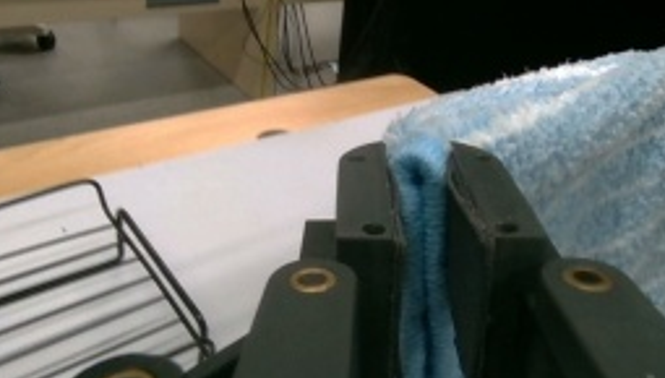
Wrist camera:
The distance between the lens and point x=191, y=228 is 0.417 m.
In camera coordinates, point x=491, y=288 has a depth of 0.076 m.
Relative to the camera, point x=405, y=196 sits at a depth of 0.101 m.
